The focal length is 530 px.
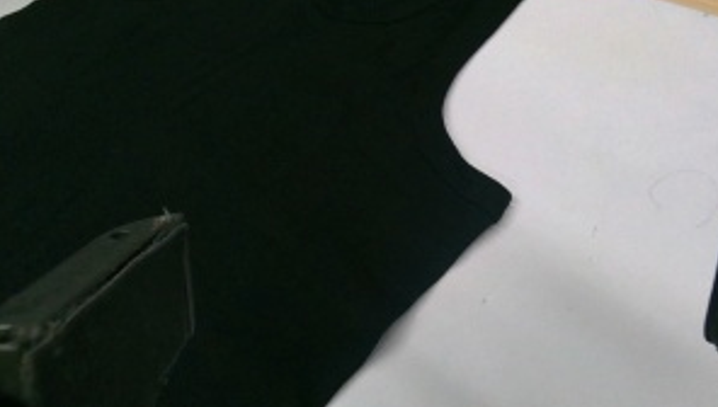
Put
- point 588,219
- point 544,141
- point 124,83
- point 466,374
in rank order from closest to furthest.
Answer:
point 466,374, point 588,219, point 544,141, point 124,83

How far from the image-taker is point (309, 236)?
247 millimetres

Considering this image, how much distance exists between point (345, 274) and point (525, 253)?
80 mm

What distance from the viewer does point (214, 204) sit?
26.3cm

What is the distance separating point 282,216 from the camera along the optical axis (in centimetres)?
25.5

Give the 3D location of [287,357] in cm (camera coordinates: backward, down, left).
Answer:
(-21.4, 6.1, 2.8)

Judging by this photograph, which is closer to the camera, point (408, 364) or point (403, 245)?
point (408, 364)

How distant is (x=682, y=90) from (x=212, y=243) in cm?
25.7

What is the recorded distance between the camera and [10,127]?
322 millimetres

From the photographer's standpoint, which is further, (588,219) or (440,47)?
(440,47)

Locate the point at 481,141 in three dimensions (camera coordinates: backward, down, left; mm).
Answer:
(-270, -32, -64)

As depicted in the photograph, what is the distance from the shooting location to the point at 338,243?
0.243 metres

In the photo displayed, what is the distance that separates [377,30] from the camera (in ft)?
1.095

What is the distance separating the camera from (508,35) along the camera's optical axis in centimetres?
31.9

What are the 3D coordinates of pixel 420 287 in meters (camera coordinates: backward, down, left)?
(-0.226, 0.036, -0.027)

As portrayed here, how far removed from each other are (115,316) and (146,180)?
22.5cm

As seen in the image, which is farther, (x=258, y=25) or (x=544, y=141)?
(x=258, y=25)

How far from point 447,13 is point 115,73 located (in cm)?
21.4

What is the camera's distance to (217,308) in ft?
0.753

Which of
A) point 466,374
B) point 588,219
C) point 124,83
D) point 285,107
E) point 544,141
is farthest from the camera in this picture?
point 124,83

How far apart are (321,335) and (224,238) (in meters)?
0.069

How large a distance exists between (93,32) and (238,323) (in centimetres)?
25.7

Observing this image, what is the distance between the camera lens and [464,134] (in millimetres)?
275
